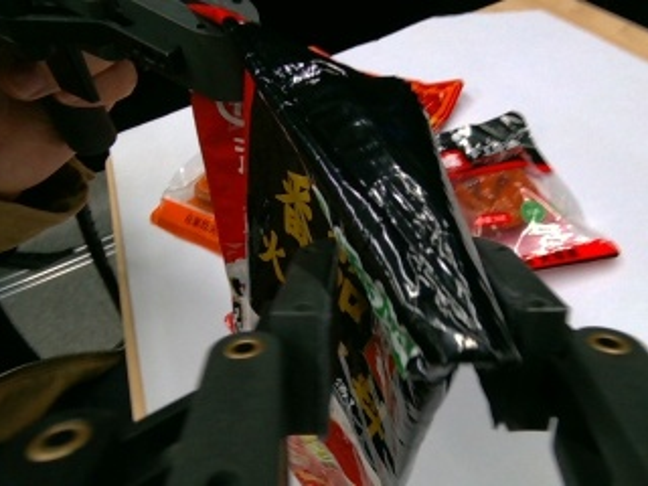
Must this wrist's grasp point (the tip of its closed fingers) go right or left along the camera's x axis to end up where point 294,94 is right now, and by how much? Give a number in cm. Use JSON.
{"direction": "left", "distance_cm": 2.5}

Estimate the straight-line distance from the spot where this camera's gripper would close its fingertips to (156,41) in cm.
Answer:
9.6

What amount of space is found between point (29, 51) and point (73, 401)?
341mm

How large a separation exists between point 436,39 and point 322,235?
1.549 ft

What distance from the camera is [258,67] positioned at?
11.4 cm

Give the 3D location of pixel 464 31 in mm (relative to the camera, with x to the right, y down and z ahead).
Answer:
(161, -242, 489)

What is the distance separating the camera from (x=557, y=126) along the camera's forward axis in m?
0.361

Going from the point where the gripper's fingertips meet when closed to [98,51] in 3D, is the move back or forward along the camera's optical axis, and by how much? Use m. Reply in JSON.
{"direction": "forward", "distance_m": 0.031}

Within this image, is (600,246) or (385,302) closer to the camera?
(385,302)

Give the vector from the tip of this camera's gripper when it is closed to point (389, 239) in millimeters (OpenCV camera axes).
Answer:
(-7, -7, -33)

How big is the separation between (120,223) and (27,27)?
282mm

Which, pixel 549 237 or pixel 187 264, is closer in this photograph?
pixel 549 237

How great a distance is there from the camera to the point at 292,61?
0.105 meters

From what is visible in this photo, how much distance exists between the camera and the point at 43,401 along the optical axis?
364mm

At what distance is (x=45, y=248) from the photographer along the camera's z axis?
141.4cm

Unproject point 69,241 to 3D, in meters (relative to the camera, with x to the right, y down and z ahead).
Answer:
(-0.768, -0.003, 1.409)

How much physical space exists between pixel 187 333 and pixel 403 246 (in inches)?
10.29

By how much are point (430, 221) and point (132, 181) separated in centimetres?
40.5

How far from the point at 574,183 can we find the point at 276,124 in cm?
29.8

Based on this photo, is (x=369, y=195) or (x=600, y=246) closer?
(x=369, y=195)

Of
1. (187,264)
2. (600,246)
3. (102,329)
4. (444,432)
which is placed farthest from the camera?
(102,329)

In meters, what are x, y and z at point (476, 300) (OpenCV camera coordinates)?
(0.026, 0.010, 0.072)

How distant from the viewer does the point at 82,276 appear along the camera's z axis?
51.59 inches

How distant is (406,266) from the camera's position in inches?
2.96

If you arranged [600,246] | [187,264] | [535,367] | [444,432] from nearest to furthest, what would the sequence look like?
[535,367] < [444,432] < [600,246] < [187,264]

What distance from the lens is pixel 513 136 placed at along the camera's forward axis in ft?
1.151

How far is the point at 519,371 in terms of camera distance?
0.070m
